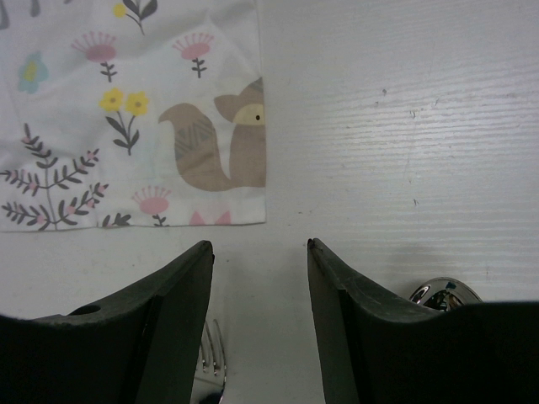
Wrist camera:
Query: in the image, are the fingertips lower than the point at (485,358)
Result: no
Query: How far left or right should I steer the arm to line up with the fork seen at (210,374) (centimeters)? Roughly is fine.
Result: 3 left
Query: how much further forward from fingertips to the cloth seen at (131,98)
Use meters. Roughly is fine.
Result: 0.10
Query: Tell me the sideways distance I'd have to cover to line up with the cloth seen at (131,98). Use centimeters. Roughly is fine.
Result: 8 left
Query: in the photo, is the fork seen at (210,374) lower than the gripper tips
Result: yes
